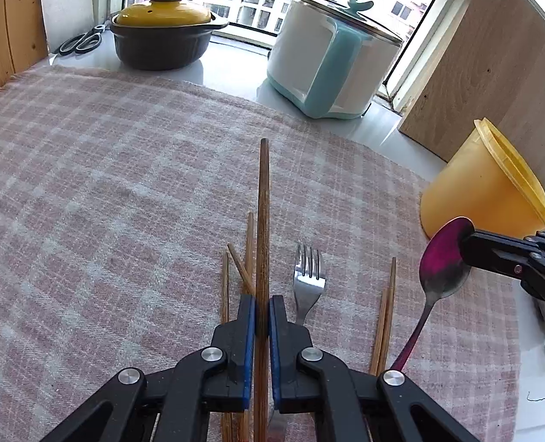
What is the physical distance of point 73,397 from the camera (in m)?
0.10

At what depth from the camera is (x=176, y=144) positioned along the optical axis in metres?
0.24

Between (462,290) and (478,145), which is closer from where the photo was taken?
(478,145)

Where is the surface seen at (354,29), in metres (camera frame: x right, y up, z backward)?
(0.094, 0.214, -0.229)

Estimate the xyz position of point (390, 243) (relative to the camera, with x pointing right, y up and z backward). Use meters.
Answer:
(0.122, -0.022, -0.254)

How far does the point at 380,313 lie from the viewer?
8.06 inches

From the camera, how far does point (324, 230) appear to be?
0.777ft

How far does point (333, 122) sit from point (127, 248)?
0.30 m

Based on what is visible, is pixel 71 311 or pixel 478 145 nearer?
pixel 71 311

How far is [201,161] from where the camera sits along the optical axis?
23.9 cm

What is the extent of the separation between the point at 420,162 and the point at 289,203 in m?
0.28

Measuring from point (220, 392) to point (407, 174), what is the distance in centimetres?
36.3

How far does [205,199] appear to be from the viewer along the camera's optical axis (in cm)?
21.8

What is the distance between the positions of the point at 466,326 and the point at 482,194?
5.90 inches

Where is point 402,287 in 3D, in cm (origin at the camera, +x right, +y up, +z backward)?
(12.6, -6.2, -22.9)

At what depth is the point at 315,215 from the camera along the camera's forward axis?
0.24 m

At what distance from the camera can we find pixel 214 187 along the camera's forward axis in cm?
22.7

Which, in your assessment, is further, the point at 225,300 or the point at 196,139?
the point at 196,139

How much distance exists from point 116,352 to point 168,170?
15.9cm

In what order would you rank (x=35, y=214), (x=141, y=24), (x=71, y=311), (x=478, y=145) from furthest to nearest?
(x=141, y=24), (x=478, y=145), (x=35, y=214), (x=71, y=311)

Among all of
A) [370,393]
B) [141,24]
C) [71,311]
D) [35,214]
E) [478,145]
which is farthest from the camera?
[141,24]

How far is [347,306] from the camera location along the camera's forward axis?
7.95 inches

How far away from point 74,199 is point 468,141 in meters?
0.39
